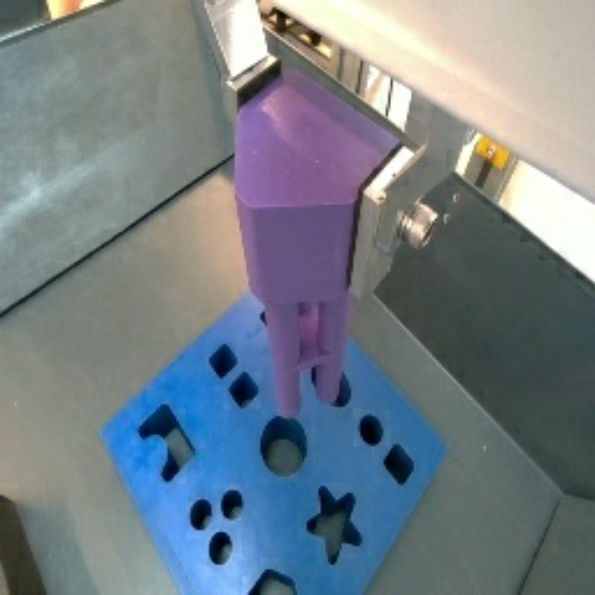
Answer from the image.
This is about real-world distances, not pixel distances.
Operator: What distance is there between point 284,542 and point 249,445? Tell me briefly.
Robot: Best guess: 6.8 cm.
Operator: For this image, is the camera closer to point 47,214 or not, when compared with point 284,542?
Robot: no
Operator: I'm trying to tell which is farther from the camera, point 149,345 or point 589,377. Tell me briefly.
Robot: My answer is point 149,345.
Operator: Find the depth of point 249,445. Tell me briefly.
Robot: Approximately 32.6 cm.
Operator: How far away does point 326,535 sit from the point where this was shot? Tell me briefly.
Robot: 33.1 cm or so.
